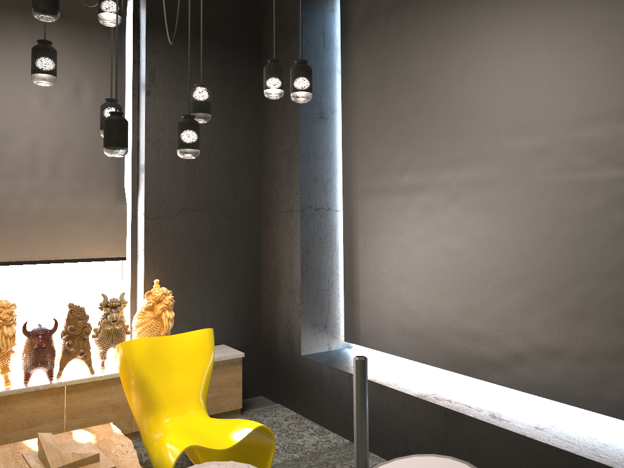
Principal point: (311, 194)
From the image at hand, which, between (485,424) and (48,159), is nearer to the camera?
(485,424)

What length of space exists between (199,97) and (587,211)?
2.28 meters

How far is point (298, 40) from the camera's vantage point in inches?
183

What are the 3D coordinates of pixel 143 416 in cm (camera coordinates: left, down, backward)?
(104, 137, -334)

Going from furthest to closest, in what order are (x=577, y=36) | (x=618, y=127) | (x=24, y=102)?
(x=24, y=102), (x=577, y=36), (x=618, y=127)

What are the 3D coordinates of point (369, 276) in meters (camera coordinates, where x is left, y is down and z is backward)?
(-0.48, 0.68, -4.45)

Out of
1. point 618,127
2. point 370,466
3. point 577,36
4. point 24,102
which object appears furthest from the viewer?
point 24,102

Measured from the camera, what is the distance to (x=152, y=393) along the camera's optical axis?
131 inches

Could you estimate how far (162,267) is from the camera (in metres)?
4.57

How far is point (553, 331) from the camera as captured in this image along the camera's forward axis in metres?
3.10

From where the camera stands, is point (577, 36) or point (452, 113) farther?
point (452, 113)

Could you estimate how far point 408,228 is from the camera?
4.09m

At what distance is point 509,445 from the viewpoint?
9.31ft

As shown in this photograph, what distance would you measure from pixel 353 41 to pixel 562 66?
6.64ft

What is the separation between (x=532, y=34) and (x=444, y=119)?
816 mm

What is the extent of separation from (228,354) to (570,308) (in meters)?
2.64

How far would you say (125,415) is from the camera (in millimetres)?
3959

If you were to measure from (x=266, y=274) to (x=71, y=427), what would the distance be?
6.50 feet

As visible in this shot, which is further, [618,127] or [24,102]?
[24,102]

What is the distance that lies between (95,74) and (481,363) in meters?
3.76

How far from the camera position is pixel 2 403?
3528 mm

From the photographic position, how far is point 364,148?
4.54 m

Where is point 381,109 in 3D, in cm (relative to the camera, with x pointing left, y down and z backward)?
(-56, -69, -438)
